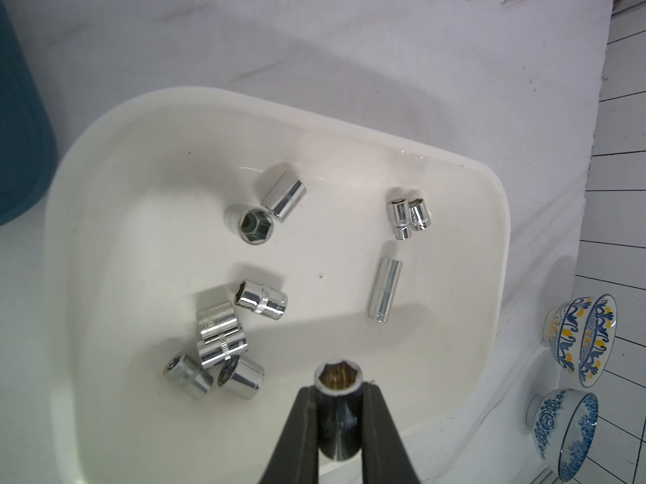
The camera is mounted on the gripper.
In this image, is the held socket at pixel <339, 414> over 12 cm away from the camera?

no

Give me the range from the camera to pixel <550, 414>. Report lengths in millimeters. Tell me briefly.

Measured from the camera, pixel <550, 414> is 361 mm away.

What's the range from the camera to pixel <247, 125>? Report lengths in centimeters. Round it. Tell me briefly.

Measured from the camera, pixel <247, 125> is 11 cm away.

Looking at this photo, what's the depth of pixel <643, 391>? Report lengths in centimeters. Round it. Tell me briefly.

The estimated depth of pixel <643, 391> from the camera is 40 cm.

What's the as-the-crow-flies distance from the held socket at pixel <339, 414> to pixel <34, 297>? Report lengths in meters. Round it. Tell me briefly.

The estimated distance from pixel <34, 297> to the held socket at pixel <339, 414> is 0.15 m.

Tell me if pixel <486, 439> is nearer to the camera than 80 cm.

yes

